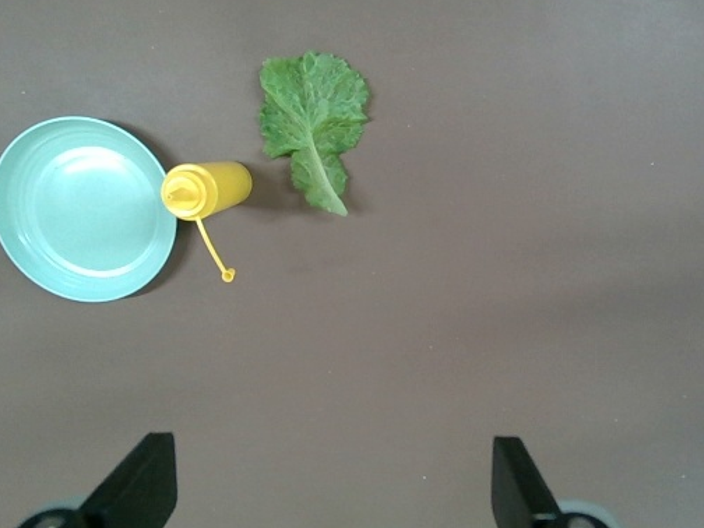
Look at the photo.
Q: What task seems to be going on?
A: A robot gripper seems to be getting ready to pick up or arrange items on a table.
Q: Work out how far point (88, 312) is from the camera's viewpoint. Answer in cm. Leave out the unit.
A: 63.3
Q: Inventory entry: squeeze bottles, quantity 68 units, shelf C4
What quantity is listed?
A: 68 units
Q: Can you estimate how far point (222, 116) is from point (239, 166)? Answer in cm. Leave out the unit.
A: 6.2
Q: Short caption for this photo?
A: Plate, squeeze bottle and lettuce leaf below a gripper
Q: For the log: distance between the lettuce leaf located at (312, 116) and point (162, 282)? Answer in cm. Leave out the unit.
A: 25.4
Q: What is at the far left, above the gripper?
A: A light turquoise plate
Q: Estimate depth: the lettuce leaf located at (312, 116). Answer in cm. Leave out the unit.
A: 55.4
